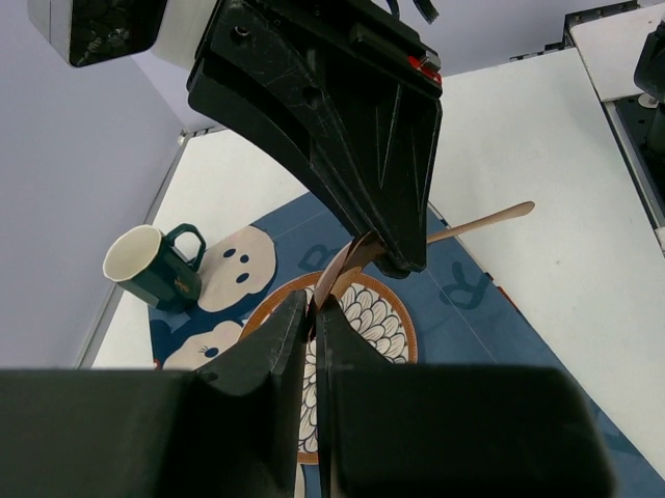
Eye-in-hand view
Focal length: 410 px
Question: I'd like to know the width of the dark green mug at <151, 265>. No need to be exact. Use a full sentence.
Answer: The true width of the dark green mug at <151, 265> is 117 millimeters.

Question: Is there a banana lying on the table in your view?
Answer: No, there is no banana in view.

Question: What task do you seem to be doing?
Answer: Passing a spoon between two grippers

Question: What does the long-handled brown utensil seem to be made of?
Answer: Wood

